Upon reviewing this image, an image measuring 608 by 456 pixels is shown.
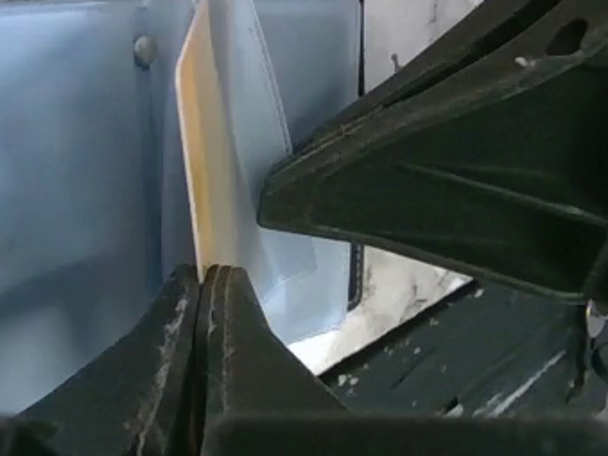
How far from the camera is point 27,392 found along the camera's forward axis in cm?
15.8

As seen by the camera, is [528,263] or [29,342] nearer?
[29,342]

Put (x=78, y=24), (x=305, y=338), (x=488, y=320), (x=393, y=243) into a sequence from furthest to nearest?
(x=488, y=320)
(x=305, y=338)
(x=393, y=243)
(x=78, y=24)

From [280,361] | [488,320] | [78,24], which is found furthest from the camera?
[488,320]

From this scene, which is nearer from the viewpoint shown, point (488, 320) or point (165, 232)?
point (165, 232)

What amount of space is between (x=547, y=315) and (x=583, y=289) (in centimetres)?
21.0

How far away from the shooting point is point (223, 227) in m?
0.170

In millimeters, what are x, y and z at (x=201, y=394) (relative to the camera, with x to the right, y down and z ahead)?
(-12, 19, 91)

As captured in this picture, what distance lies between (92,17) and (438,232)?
95 millimetres

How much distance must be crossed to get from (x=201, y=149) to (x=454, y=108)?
54mm

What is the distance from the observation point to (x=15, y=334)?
0.501 feet

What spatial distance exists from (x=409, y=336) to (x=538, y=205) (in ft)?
0.412

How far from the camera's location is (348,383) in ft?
0.881

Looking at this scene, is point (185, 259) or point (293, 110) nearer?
point (185, 259)

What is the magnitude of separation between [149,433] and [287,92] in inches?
5.56

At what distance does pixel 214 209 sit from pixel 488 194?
65mm

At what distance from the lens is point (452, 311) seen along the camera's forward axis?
31.5 cm

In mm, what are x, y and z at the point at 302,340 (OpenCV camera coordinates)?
(-1, 34, 241)

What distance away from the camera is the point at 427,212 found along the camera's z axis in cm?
18.7

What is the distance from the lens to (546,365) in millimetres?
393

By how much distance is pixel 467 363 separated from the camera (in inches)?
13.10

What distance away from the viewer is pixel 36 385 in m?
0.159

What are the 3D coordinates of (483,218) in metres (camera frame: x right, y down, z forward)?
(0.042, -0.003, 0.188)
